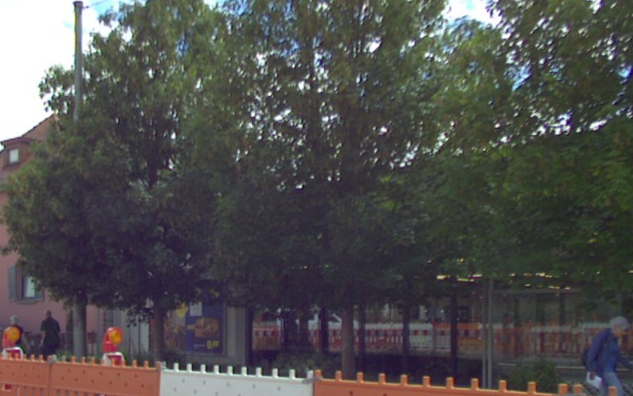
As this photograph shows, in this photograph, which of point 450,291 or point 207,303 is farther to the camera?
point 207,303

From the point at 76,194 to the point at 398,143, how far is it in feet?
27.5

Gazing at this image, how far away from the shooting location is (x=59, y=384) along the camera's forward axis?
9.53 m

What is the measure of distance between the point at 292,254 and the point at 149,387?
958 centimetres

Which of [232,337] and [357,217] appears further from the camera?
[232,337]

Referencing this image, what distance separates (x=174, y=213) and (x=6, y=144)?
18002 mm

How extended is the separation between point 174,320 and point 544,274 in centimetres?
1575

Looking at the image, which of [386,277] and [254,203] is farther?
[254,203]

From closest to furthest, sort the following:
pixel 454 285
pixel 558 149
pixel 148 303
pixel 558 149, pixel 454 285, pixel 148 303

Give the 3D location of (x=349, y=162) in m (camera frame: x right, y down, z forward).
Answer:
(0.59, -0.66, 17.03)

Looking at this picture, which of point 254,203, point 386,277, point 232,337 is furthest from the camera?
point 232,337

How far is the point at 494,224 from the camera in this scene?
14392mm

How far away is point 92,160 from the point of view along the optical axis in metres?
18.9

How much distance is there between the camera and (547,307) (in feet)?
68.7

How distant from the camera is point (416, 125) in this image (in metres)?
15.0

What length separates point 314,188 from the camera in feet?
49.9

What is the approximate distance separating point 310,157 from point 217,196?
6.94 feet

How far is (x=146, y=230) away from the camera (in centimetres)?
1922

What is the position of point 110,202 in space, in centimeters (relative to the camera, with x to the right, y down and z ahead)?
(-552, 5, 2154)

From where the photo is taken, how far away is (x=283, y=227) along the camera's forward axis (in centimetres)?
1822

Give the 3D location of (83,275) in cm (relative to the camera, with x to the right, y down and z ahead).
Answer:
(-584, 183, 1998)

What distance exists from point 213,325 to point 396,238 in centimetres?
1266

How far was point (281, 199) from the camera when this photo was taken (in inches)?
691
